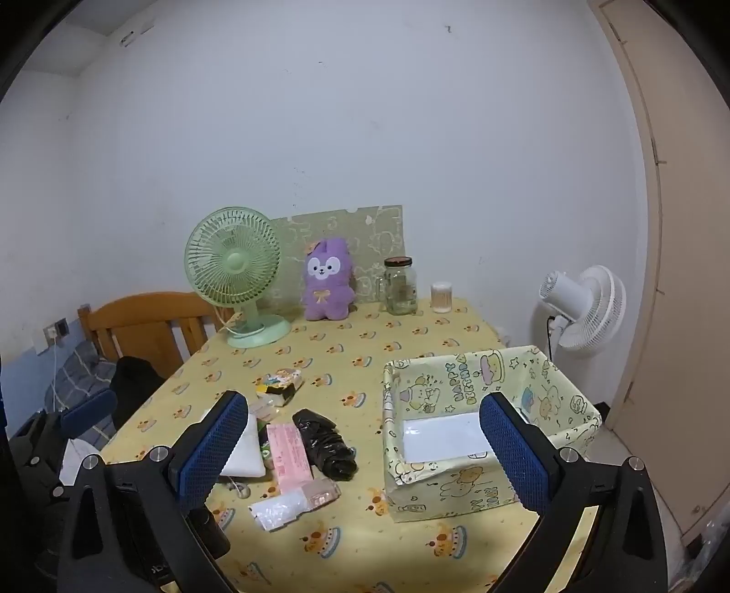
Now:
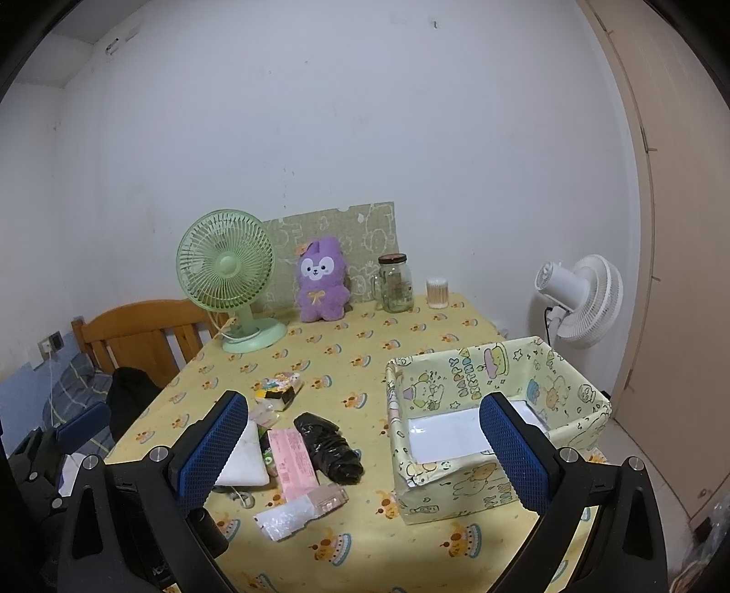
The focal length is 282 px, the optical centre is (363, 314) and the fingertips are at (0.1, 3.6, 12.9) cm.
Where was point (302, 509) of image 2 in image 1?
[295, 501]
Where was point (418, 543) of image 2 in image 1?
[405, 541]
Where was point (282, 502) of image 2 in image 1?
[276, 494]
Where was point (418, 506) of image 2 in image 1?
[405, 504]
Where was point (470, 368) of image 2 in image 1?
[466, 374]
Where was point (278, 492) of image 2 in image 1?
[273, 484]
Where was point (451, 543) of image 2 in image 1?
[437, 543]
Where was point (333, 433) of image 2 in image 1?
[329, 430]
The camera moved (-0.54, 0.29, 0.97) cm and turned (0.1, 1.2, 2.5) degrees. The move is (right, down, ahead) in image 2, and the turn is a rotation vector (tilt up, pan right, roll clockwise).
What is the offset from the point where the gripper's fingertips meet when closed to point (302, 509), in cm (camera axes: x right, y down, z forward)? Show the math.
Match in image 1: (295, 501)
Lens distortion: too large to triangulate
Estimated depth ≈ 21.6 cm
Right of the camera ≈ -5.8 cm
Down from the camera ≈ 18.5 cm
From the fingertips = (right, down, depth) - fingertips = (-5.8, 18.5, 21.6) - (0.1, 3.6, 12.9) = (-5.9, 14.9, 8.7) cm
Would closing now pinch that exact spot? no
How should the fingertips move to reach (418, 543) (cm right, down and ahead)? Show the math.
Match in image 1: (405, 541)
Lens distortion: too large to triangulate
Estimated depth ≈ 18.3 cm
Right of the camera ≈ 4.9 cm
Down from the camera ≈ 20.2 cm
From the fingertips = (right, down, depth) - fingertips = (4.9, 20.2, 18.3) - (0.1, 3.6, 12.9) = (4.8, 16.6, 5.4) cm
Would closing now pinch that exact spot? no
